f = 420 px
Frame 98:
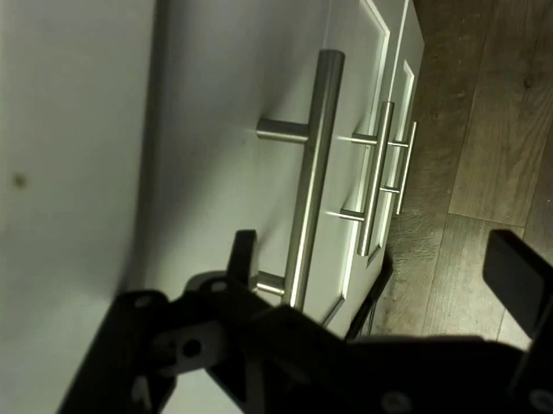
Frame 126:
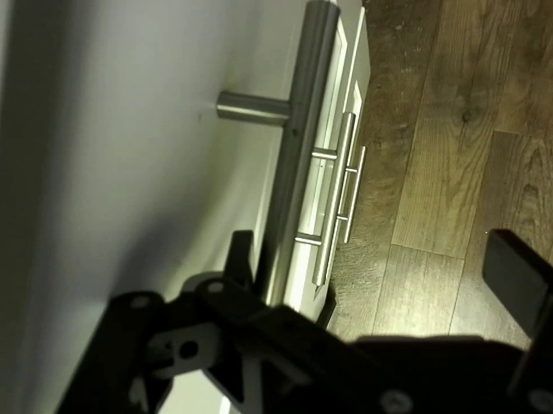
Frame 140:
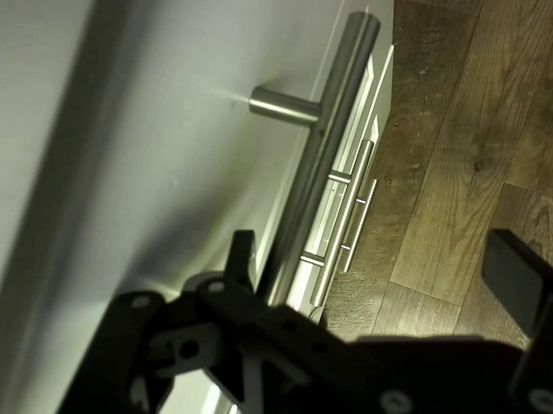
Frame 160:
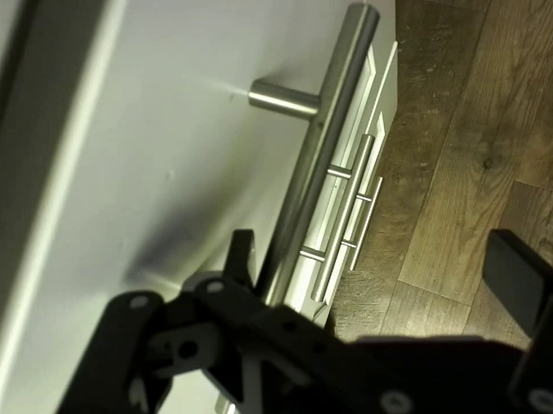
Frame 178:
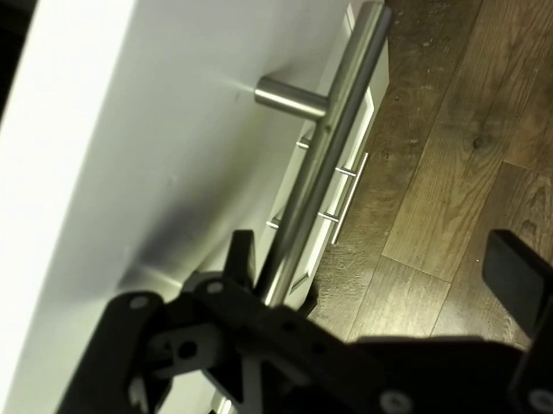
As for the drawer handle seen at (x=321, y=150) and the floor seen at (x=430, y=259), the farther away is the floor.
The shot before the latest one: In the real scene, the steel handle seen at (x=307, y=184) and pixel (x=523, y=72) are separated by 86.7 cm, point to point.
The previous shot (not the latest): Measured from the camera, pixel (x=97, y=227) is 10.1 cm away.
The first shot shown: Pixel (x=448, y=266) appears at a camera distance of 91.8 cm.
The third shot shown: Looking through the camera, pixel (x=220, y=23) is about 11.5 cm away.
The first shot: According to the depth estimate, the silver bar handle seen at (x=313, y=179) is 19.3 cm from the camera.
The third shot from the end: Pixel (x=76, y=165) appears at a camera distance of 8.1 cm.
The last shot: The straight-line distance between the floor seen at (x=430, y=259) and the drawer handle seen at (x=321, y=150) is 79.6 cm.
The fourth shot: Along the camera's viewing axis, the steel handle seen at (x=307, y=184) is 14.0 cm out.
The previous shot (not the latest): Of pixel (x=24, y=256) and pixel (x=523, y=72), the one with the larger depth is pixel (x=523, y=72).
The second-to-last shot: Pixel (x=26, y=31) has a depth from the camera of 7.7 cm.
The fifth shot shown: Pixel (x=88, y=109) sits 8.8 cm from the camera.
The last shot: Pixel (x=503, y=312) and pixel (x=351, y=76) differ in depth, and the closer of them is pixel (x=351, y=76).
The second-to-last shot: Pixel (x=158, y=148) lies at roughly 11.4 cm from the camera.
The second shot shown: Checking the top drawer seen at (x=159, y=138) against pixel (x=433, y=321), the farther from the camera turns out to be pixel (x=433, y=321).
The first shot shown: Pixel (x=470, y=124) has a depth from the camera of 85.8 cm.
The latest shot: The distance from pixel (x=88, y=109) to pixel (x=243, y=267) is 6.3 cm.
